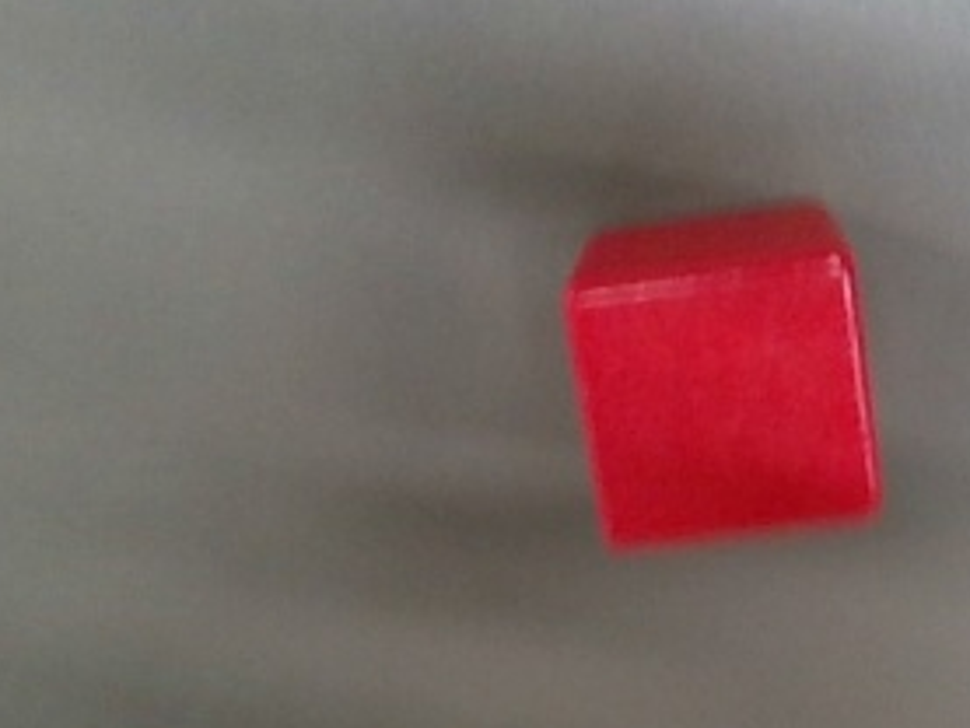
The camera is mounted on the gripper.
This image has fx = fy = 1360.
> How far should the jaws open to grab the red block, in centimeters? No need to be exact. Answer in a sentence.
The width of the red block is 5 centimeters.
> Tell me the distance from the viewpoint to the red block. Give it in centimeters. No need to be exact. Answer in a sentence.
The camera depth at the red block is 22 centimeters.
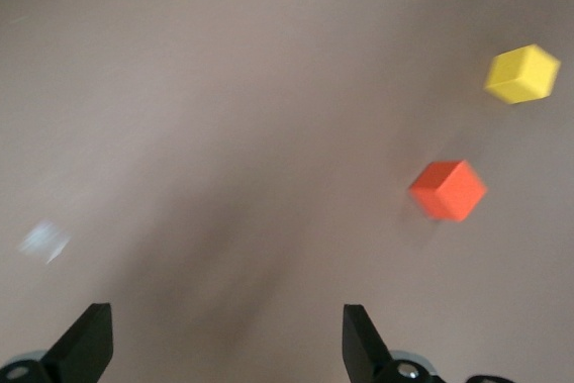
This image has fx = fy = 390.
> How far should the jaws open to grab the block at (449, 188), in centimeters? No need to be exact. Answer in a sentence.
The width of the block at (449, 188) is 7 centimeters.
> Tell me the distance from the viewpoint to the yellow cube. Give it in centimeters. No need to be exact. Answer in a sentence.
The camera depth at the yellow cube is 47 centimeters.
